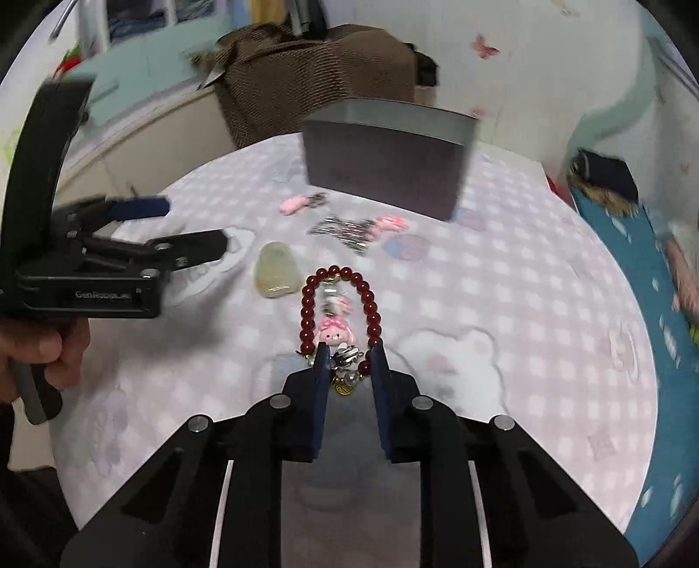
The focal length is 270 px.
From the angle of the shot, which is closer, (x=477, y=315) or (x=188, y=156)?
(x=477, y=315)

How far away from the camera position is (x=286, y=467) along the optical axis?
10.4 cm

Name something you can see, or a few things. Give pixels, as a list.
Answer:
- red bead bracelet (306, 306)

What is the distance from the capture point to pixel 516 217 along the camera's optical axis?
20.9cm

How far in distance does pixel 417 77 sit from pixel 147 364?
1.20m

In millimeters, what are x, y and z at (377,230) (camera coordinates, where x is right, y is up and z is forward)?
(22, 41, 200)

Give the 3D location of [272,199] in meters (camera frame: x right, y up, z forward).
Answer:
(-0.071, 0.080, 0.238)

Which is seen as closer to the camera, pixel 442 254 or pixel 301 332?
pixel 301 332

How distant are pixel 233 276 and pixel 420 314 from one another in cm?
12.8

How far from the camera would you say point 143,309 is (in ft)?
0.27

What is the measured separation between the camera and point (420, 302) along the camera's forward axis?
0.16 meters

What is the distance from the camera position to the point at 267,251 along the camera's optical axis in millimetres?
192

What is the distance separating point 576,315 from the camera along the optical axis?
0.14 meters

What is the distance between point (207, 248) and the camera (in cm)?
13.2

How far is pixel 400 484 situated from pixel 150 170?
34.64 inches

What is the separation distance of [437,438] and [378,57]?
0.86m

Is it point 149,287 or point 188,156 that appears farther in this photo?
point 188,156

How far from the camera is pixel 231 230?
0.702 feet
